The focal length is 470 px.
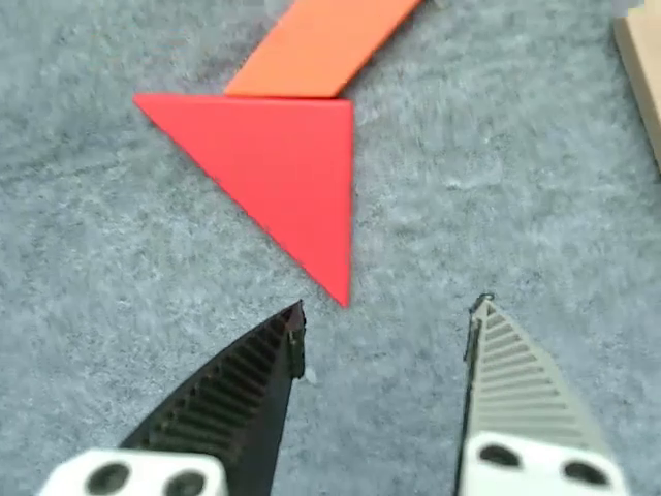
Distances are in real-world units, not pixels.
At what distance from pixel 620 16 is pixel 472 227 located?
74 millimetres

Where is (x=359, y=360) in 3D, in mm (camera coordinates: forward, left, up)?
(178, -11, -42)

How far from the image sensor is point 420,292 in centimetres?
16.8

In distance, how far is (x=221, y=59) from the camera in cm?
14.7

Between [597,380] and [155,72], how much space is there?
0.188m

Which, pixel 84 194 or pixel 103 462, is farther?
pixel 84 194

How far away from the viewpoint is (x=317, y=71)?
5.44 inches

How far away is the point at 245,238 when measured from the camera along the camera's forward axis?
166 mm

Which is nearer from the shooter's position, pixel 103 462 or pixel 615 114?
pixel 103 462

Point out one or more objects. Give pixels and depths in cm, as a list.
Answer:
- orange parallelogram (321,42): 13.6 cm
- red triangle (274,171): 14.8 cm

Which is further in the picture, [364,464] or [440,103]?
[364,464]

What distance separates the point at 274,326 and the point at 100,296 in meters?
0.091

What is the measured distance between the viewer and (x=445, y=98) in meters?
0.146

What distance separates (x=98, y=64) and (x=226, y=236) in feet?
0.222

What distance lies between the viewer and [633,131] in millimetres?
145

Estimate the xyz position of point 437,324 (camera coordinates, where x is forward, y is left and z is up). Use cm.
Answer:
(17.1, -3.9, -2.8)

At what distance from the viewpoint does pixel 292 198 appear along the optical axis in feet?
0.495

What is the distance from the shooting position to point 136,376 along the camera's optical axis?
0.189 m
